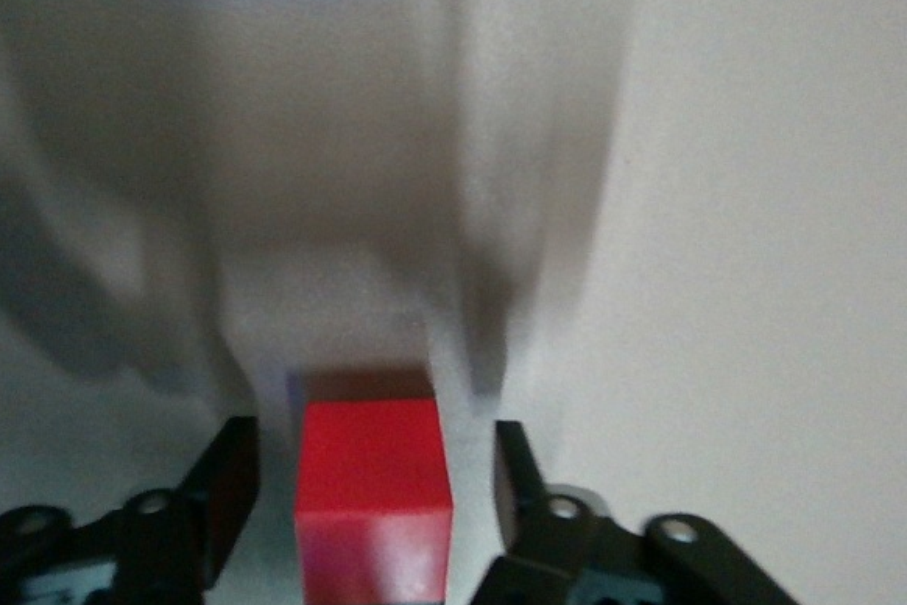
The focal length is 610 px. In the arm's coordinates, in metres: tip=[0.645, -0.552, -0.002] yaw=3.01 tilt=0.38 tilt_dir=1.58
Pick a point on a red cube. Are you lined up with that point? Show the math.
Red cube: pixel (373, 496)
Spot straight below the gripper: (375, 473)
Offset right in the image ≈ 0.001 m
Offset up in the image ≈ 0.024 m, after correcting for the viewing angle (in raw pixels, the point is below the landing spot)
Image right, in the arm's axes = (cos(yaw), sin(yaw)) = (cos(3.01), sin(3.01)) = (-0.991, 0.131)
Image up, in the arm's axes = (-sin(yaw), cos(yaw)) = (-0.131, -0.991)
Move = offset right × image right + offset up × image up = 0.001 × (-0.991, 0.131) + 0.024 × (-0.131, -0.991) = (-0.004, -0.024) m
Target = tip + move = (0.645, -0.552) + (-0.004, -0.024) = (0.641, -0.576) m
Distance to move = √((-0.004)² + (-0.024)²) = 0.024 m
Lined up (within 0.02 m)? 0.024 ≥ 0.02, so no
